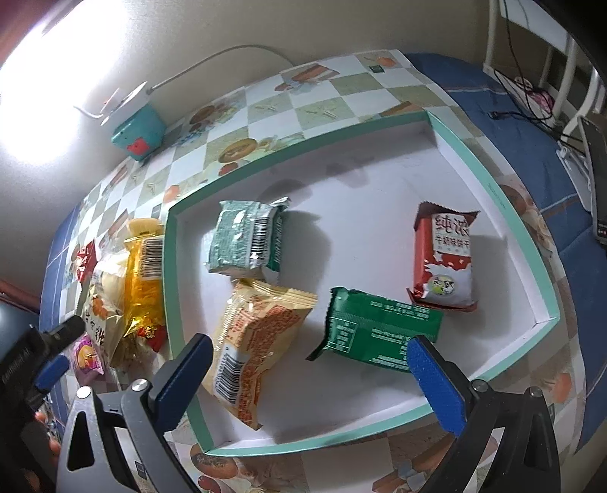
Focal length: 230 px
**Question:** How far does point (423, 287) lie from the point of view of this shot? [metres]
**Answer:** 0.133 m from the camera.

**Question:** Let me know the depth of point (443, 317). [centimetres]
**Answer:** Close to 14.7 cm.

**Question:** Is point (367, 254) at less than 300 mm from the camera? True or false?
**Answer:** True

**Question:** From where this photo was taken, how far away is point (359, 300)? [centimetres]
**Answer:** Around 14.1 cm.

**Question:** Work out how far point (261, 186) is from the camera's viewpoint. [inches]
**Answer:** Looks like 8.6 in.

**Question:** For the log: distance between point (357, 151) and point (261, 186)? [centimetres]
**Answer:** Around 10.3 cm.

